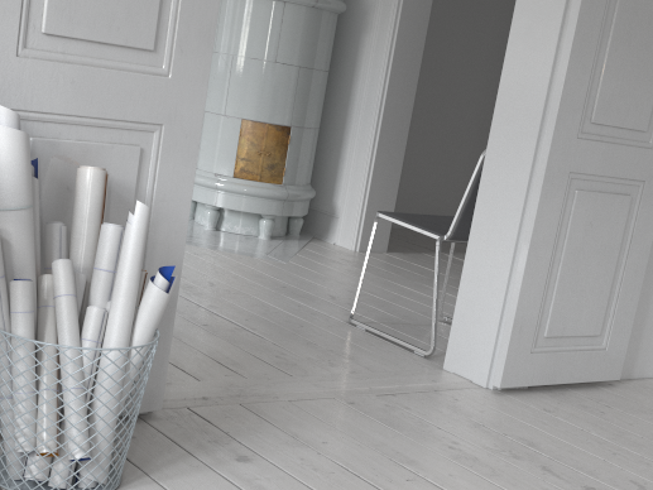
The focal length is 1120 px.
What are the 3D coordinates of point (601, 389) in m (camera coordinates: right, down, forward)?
(1.01, 0.53, 4.09)

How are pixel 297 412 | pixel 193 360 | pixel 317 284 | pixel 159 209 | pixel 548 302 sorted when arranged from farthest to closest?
pixel 317 284
pixel 548 302
pixel 193 360
pixel 297 412
pixel 159 209

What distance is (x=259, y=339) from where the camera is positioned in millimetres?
3983

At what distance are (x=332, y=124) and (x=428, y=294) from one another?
1513 millimetres

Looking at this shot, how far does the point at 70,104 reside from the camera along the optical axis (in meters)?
2.54

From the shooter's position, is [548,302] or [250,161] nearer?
[548,302]

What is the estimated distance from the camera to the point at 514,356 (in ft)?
12.4

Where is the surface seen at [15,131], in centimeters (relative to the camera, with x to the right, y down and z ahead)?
(-64, -23, 232)

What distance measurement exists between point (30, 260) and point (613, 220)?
2248 mm

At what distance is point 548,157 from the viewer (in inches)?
143

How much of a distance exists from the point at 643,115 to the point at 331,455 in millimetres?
1769

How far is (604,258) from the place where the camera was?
3.94 m

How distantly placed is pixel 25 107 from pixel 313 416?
4.11ft

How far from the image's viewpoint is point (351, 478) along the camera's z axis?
2.76m

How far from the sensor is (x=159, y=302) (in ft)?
8.03

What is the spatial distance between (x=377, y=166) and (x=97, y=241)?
3.81 metres

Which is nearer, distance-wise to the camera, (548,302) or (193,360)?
(193,360)

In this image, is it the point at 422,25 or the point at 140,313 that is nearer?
the point at 140,313

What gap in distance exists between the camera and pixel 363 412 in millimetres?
3318

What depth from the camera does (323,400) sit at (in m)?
3.37

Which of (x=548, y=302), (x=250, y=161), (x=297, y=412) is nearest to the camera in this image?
(x=297, y=412)

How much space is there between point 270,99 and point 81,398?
12.4ft

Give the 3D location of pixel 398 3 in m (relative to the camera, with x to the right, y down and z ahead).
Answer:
(0.39, -1.29, 6.09)
